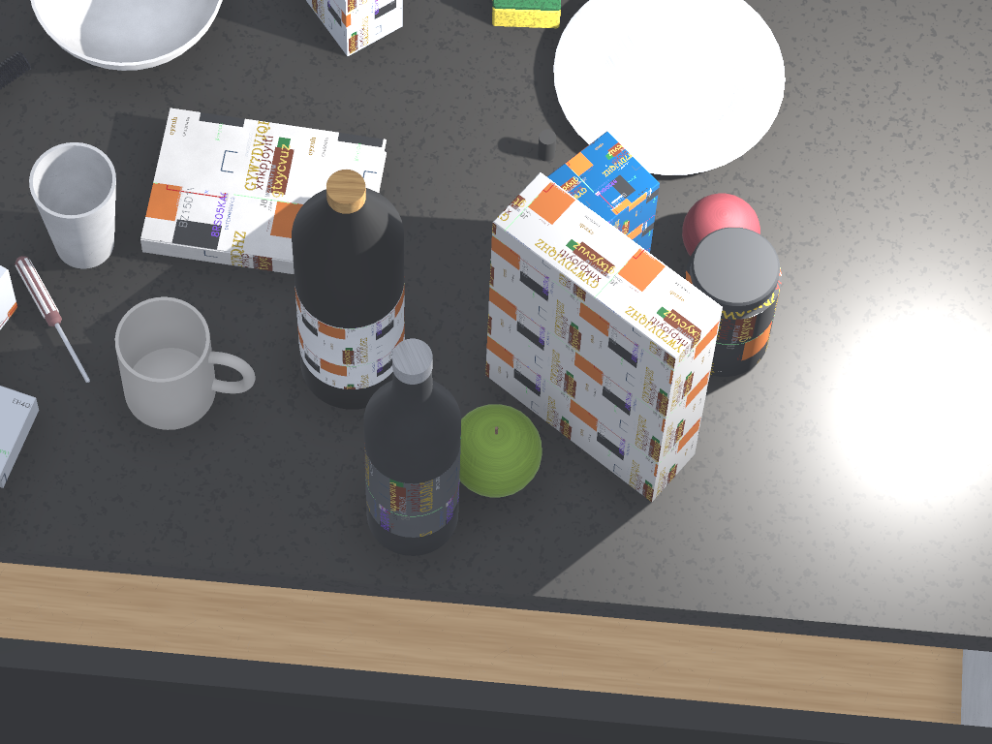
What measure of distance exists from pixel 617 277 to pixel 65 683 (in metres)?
0.585

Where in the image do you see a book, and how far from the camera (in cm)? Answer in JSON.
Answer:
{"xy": [244, 186], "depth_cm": 283.6}

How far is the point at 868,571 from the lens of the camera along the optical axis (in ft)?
8.930

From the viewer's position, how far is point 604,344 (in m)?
2.565

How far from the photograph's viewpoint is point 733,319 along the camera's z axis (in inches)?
105.84

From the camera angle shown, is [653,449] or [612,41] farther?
[612,41]

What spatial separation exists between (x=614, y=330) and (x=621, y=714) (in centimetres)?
46.3

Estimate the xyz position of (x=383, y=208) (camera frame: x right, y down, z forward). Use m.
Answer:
(-0.087, -0.127, 2.561)

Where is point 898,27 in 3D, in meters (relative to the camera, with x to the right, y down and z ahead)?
(0.359, -0.307, 2.946)

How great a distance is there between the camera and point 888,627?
8.861ft

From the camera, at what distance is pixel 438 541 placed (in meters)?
2.707

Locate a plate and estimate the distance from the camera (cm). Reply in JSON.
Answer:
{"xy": [670, 79], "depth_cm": 291.3}

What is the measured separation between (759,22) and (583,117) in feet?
0.607

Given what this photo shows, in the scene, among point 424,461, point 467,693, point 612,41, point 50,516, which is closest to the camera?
point 467,693

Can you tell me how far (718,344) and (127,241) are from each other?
0.519 metres

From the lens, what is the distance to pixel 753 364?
278.7cm

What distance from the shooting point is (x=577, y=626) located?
138.43 inches

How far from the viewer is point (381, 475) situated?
258.9 centimetres

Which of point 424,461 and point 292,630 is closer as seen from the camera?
point 424,461
